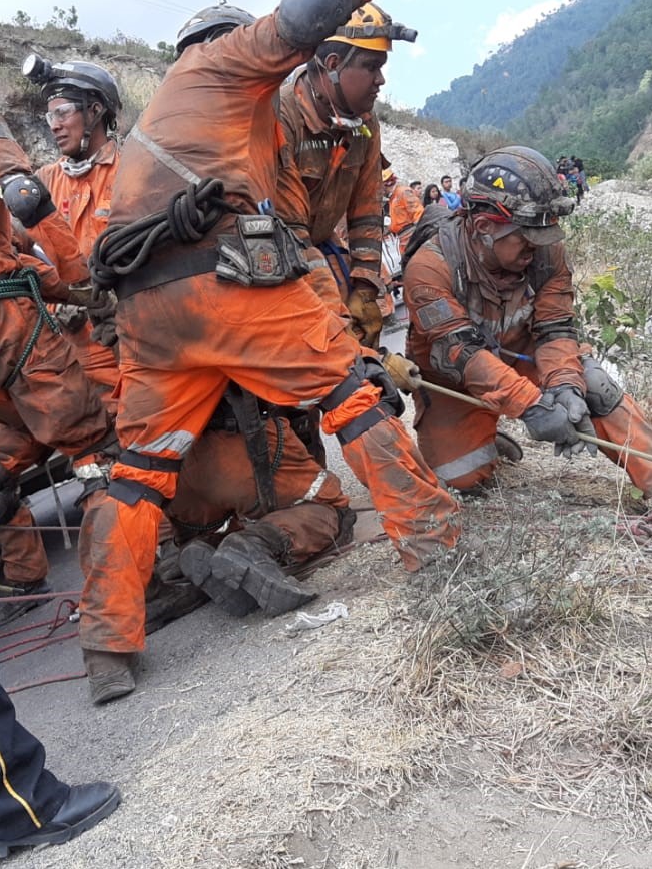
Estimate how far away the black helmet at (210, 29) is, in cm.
408.4
